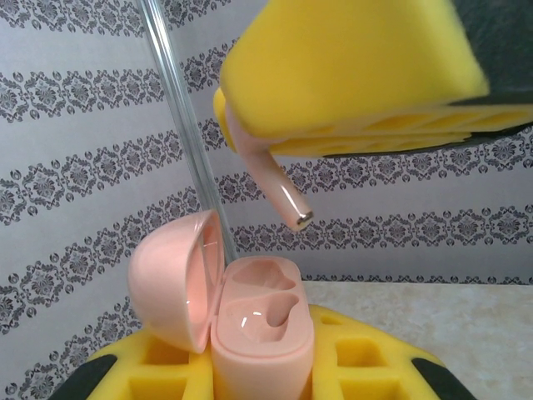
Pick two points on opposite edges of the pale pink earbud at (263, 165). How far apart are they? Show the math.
Actual span ≈ 2.9 cm
Edge pixels: (226, 108), (303, 227)
Apparent span = sqrt((303 - 226)^2 + (227 - 108)^2) = 142 px
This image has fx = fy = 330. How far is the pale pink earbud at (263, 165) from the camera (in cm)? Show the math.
Distance = focal length * actual span / apparent span = 330 * 2.9 / 142 = 6.7 cm
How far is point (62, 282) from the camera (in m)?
0.506
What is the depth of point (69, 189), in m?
0.531
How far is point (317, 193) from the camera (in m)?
0.687
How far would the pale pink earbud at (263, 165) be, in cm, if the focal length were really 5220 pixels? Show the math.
Distance = focal length * actual span / apparent span = 5220 * 2.9 / 142 = 106.6 cm
